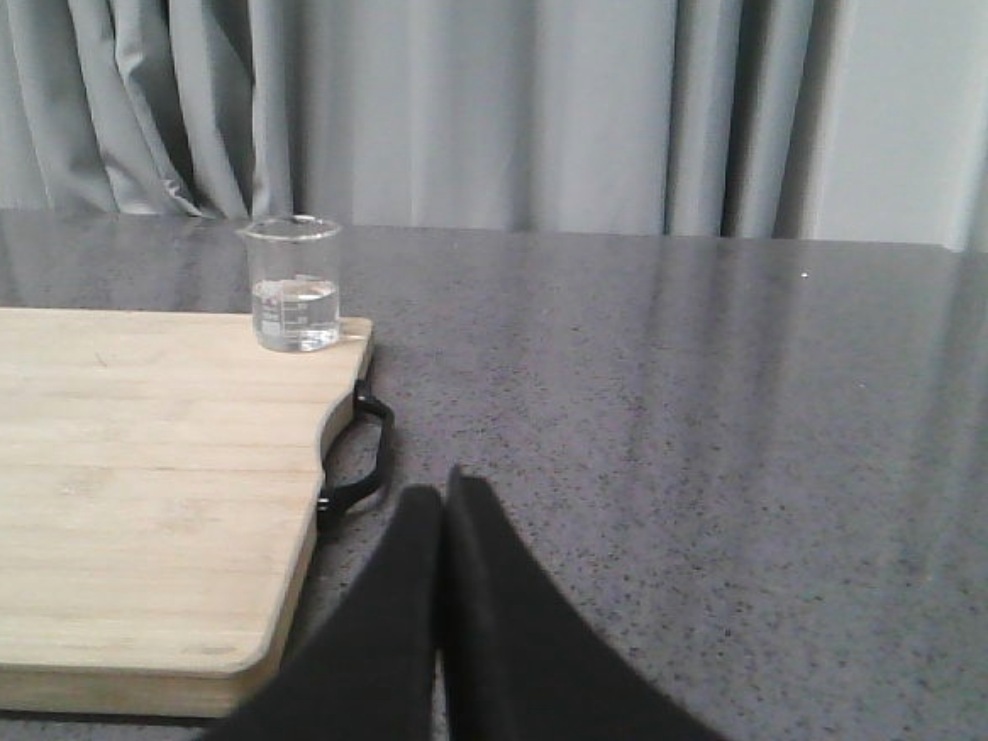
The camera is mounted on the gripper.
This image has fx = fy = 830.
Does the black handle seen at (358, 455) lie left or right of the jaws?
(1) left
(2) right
1
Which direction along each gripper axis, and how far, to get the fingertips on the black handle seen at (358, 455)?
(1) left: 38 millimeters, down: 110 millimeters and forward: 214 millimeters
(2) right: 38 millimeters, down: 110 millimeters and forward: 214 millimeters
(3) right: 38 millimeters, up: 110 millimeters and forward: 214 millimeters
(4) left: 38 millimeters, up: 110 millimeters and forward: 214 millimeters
1
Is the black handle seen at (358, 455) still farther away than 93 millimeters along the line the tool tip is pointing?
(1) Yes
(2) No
1
